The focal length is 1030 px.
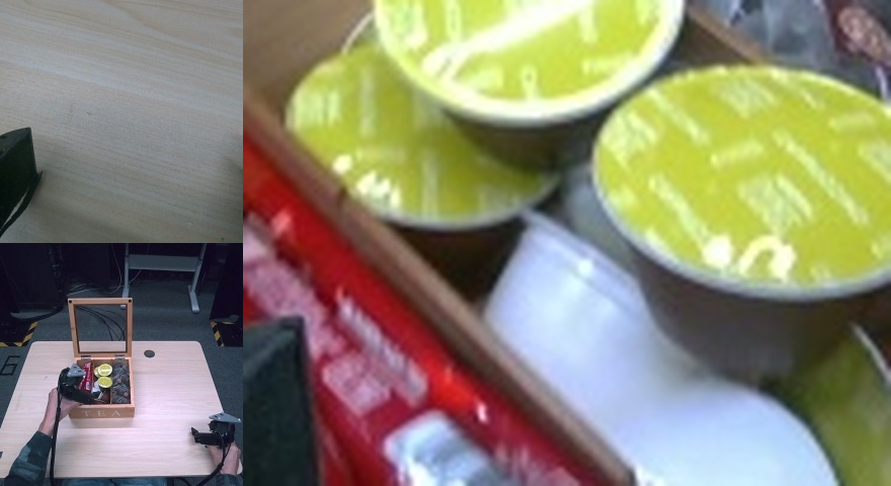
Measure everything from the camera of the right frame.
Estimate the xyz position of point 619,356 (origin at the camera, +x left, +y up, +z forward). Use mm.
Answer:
(-9, -19, 170)

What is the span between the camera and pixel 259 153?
0.194 meters

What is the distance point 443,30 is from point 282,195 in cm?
4.1

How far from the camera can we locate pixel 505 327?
18.2 cm

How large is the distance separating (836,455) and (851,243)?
0.140 ft

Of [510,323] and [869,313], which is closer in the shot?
[869,313]

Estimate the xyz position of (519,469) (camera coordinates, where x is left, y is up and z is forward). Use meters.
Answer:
(0.006, -0.032, 0.146)

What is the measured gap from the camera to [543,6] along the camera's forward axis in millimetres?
179

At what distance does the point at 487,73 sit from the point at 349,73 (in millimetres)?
48

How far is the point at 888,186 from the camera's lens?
14.9 cm

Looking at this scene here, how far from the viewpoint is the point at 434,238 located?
191 mm

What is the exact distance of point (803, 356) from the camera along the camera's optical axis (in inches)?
6.00

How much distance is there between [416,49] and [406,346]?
0.050 metres

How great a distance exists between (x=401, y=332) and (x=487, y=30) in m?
0.053

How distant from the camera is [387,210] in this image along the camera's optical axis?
189 mm

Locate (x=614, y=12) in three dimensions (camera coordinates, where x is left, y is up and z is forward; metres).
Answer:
(-0.009, 0.039, 0.178)

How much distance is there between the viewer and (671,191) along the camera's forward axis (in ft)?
0.489

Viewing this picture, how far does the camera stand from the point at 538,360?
0.572 feet
